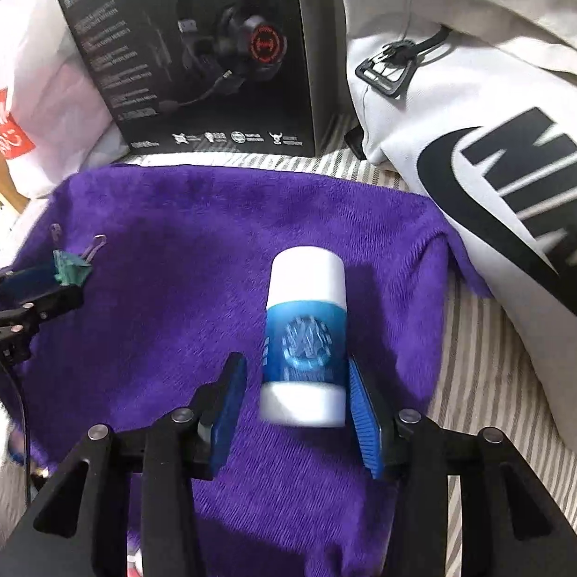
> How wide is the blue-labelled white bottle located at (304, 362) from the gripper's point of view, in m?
Probably around 0.032 metres.
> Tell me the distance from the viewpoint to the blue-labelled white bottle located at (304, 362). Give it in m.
Its depth is about 0.104 metres.
